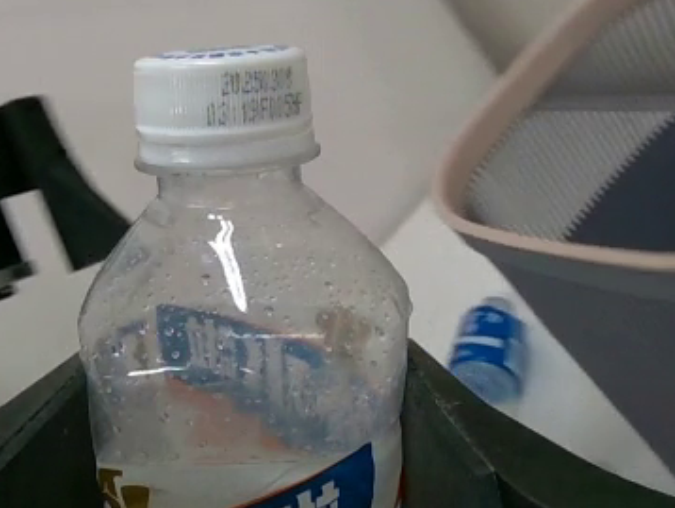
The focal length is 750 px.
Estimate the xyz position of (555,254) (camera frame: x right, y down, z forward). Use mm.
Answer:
(91, 0, 320)

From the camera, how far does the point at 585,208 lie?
492 mm

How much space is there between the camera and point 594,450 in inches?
23.68

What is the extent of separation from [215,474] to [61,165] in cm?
31.1

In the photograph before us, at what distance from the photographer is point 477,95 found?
1081 mm

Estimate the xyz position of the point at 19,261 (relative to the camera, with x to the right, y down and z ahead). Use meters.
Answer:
(-0.173, 0.004, 0.394)

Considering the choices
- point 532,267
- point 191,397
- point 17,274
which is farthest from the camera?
point 17,274

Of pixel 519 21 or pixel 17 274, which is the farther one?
pixel 519 21

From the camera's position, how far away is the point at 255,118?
0.12 m

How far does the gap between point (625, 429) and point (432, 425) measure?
552 millimetres

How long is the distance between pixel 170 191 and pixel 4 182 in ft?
0.99

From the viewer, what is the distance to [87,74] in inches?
32.81

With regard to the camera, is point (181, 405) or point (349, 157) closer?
point (181, 405)

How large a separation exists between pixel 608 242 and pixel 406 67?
582mm

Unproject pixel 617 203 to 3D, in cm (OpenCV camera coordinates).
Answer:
(18.3, -3.3, 50.4)

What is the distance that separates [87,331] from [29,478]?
34 millimetres

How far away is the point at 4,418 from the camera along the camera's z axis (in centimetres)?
9.9

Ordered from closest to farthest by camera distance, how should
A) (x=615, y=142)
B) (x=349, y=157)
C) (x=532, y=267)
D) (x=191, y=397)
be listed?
1. (x=191, y=397)
2. (x=532, y=267)
3. (x=615, y=142)
4. (x=349, y=157)

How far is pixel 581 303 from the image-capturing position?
0.35 metres

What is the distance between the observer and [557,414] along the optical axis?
648 mm

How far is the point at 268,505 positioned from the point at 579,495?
5.0 cm

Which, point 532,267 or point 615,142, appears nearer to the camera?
point 532,267

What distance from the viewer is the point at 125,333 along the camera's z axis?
0.11 m
